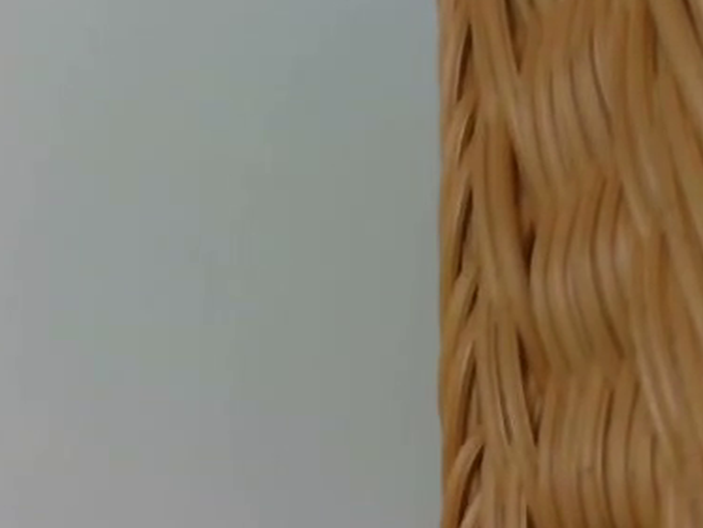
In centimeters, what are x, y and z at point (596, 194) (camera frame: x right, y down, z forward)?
(2.5, -0.7, 12.0)

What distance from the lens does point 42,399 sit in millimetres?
247

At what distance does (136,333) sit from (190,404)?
0.021 m

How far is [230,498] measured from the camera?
0.863 ft

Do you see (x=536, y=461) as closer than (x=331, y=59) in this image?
Yes

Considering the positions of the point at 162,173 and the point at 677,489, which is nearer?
the point at 677,489

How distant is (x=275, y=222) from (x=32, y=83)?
66 mm

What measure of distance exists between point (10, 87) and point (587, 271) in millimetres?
175

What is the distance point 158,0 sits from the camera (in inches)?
10.86

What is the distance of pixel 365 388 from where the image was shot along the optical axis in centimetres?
28.4

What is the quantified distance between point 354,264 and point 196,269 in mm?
42

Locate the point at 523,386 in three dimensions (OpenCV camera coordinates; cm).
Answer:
(1.9, 1.3, 12.7)

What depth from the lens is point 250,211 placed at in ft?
0.911

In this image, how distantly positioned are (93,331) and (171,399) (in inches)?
0.94

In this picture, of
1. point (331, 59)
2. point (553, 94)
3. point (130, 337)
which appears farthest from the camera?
point (331, 59)

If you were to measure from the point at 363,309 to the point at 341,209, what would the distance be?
0.026 m

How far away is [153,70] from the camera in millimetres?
272

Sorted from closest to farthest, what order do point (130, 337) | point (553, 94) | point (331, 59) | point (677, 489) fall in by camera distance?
point (677, 489), point (553, 94), point (130, 337), point (331, 59)

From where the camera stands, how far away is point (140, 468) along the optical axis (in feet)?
0.835

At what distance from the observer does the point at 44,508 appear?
243 mm

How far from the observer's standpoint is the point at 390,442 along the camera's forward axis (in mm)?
284

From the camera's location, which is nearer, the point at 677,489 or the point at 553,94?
the point at 677,489

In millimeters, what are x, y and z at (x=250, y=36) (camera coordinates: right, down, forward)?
(-25, -56, 286)
